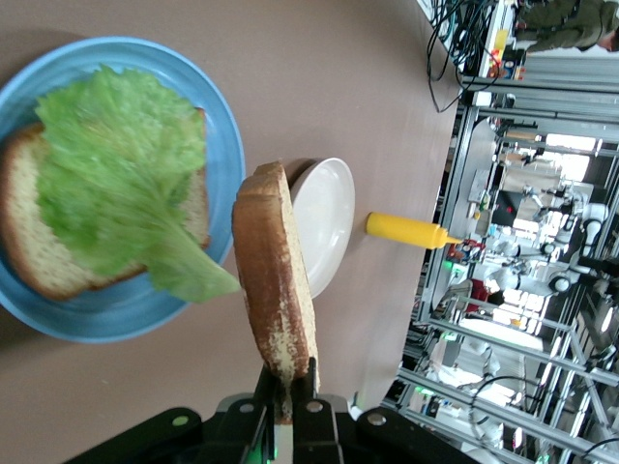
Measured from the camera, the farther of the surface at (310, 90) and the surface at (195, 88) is the surface at (310, 90).
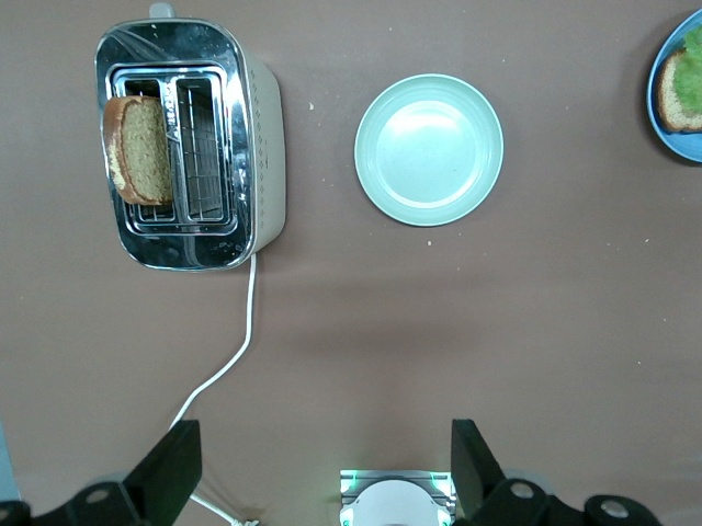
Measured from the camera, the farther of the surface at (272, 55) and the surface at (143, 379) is the surface at (143, 379).
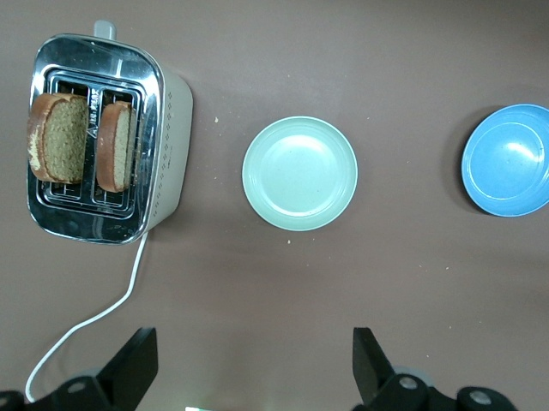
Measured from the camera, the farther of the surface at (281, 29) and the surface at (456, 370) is the surface at (456, 370).
